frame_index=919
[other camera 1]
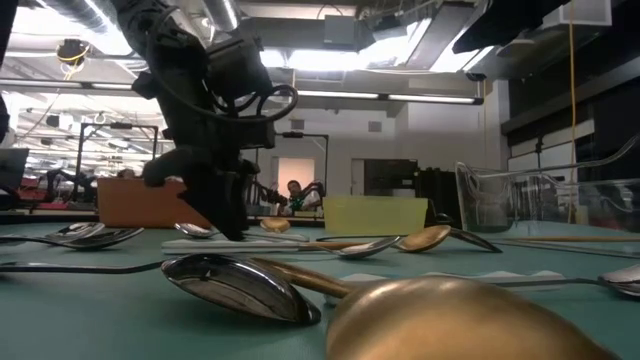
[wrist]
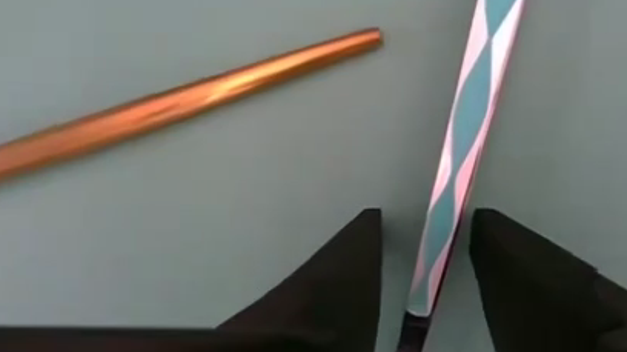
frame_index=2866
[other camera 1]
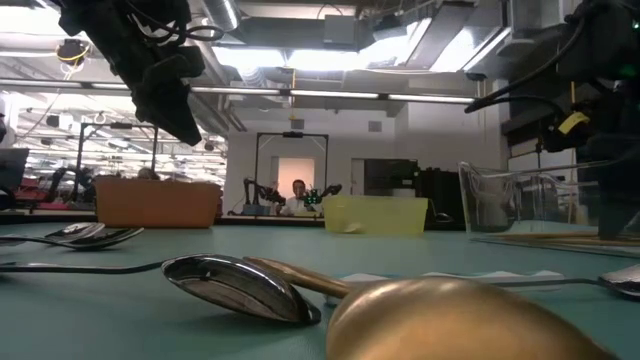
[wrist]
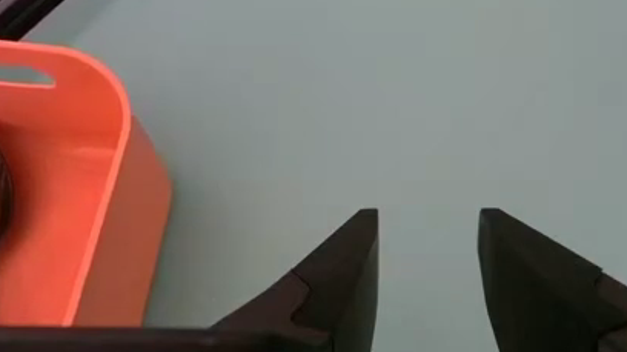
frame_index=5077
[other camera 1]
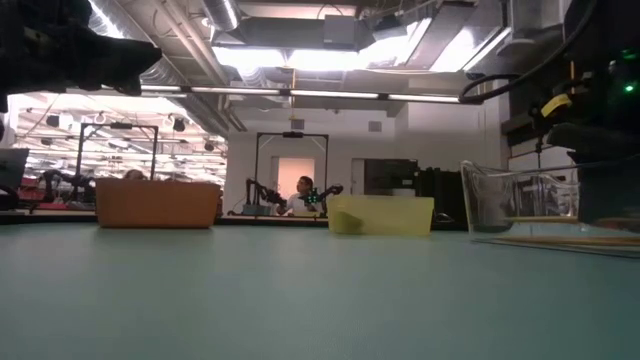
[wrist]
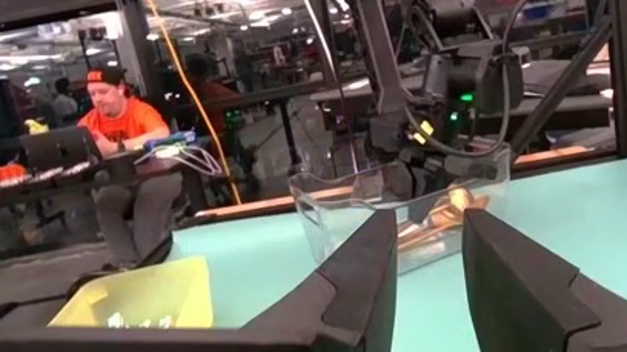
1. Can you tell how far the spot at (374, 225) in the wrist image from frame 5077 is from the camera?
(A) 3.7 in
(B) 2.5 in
(A) 3.7 in
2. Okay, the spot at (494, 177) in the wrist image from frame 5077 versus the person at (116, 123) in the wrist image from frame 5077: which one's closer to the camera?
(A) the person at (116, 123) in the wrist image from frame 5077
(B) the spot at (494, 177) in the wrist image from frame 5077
(B) the spot at (494, 177) in the wrist image from frame 5077
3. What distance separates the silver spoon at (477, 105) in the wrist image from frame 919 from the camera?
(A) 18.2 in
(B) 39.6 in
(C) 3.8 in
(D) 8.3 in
(C) 3.8 in
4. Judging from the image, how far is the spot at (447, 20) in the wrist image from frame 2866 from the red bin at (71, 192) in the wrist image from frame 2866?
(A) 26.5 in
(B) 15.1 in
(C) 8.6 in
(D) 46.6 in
(C) 8.6 in
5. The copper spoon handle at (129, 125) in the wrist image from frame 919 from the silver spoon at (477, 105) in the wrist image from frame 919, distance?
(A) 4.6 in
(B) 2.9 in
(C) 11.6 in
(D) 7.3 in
(B) 2.9 in
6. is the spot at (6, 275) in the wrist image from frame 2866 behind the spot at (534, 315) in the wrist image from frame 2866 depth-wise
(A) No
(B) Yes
(B) Yes
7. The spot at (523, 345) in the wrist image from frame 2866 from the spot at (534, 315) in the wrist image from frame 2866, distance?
0.3 in
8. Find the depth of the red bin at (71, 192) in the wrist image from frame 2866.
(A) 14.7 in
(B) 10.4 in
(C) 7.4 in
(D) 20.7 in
(B) 10.4 in
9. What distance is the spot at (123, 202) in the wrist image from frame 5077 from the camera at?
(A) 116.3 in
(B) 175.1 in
(A) 116.3 in
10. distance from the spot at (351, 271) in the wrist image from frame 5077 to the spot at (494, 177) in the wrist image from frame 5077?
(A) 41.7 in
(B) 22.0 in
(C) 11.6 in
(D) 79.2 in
(B) 22.0 in
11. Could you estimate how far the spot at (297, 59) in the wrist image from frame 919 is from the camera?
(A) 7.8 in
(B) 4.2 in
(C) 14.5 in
(B) 4.2 in
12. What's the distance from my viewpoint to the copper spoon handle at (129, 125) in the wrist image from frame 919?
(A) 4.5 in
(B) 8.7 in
(A) 4.5 in
